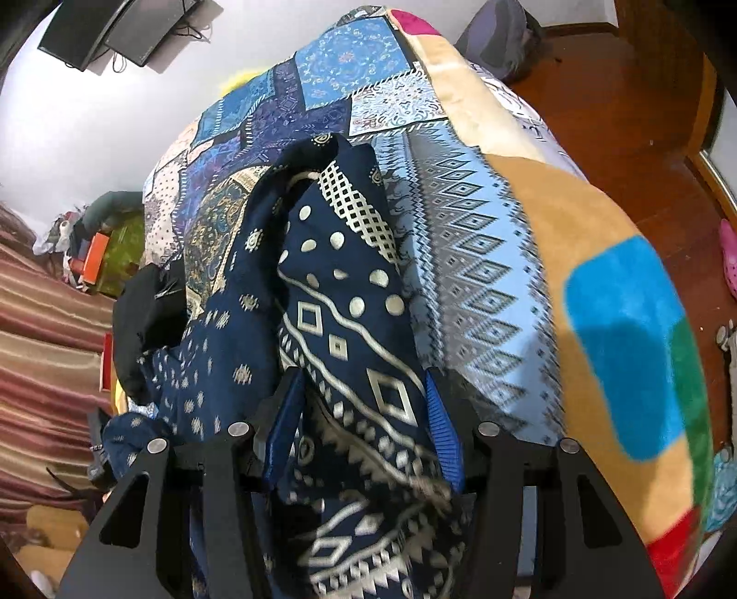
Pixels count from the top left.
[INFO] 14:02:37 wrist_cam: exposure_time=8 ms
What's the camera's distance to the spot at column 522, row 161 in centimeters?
15.7 cm
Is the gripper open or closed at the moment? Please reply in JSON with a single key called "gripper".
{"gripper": "open"}
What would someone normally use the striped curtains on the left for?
They are normally used to cover a window, blocking light and giving privacy.
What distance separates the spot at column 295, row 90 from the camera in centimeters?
39.6 cm
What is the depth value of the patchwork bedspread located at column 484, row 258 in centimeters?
12.7 cm
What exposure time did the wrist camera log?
The wrist camera logged an exposure time of 8 ms.
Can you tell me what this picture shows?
A gripper reaches toward a dark navy cloth with cream patterns lying on a colourful patchwork cover, with striped curtains on the left and a reddish-brown floor on the right.
